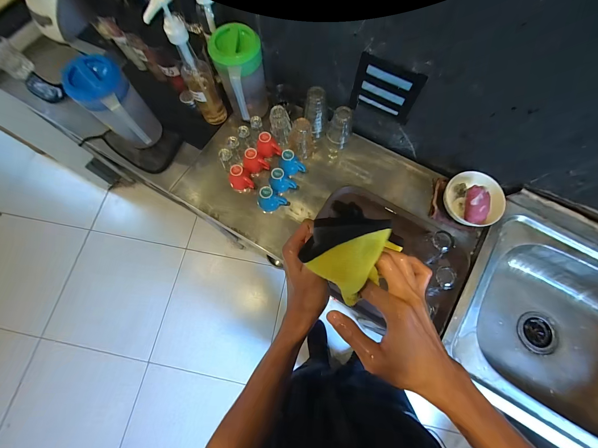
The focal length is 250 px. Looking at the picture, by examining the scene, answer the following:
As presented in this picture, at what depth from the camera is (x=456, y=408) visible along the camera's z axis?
227 millimetres

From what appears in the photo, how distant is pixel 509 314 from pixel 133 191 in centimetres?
197.8

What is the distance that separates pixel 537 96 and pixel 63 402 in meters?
2.142

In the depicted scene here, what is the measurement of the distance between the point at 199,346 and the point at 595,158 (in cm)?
161.0

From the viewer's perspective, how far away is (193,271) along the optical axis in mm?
1455

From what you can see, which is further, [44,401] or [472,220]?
[44,401]

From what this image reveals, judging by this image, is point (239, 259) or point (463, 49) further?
point (239, 259)

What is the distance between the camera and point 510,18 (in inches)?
15.81

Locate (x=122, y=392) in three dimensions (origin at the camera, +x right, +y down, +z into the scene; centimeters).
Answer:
(-87.7, 83.9, 125.6)

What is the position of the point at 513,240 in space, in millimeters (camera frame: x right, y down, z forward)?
(578, 44, 683)

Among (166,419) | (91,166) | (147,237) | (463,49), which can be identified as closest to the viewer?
(463,49)

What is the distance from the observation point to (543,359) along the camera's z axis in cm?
71.1

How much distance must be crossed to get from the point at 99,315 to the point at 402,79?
1.658 meters

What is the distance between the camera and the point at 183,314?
4.594ft

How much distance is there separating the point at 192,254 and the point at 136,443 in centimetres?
91.2

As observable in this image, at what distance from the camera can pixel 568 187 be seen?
0.582 metres

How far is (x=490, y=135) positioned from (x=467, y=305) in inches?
15.93

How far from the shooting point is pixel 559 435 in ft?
1.810

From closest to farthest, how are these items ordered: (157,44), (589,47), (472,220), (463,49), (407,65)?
(589,47), (463,49), (407,65), (472,220), (157,44)

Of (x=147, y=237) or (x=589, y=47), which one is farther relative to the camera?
(x=147, y=237)

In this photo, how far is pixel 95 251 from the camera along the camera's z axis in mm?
1491

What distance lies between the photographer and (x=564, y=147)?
515mm

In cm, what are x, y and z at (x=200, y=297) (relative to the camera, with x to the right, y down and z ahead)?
(-55.6, 41.6, 143.6)
